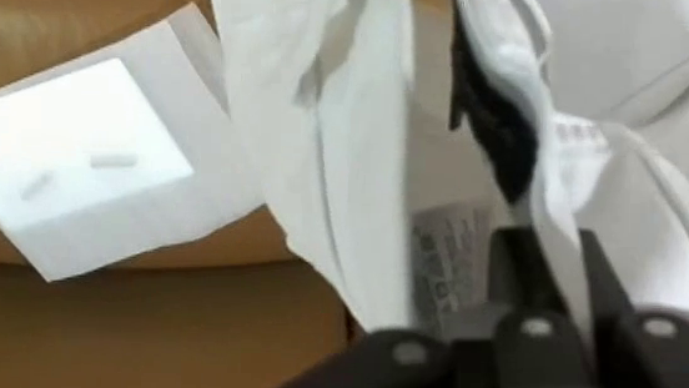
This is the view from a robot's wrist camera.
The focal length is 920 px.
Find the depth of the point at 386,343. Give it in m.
Close to 0.121m.

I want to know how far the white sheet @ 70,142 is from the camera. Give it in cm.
Approximately 115.0cm.

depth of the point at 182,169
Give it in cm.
I'd say 119.2cm.

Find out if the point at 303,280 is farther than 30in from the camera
yes

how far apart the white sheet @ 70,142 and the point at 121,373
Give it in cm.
About 31.6cm apart.

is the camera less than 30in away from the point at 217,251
no

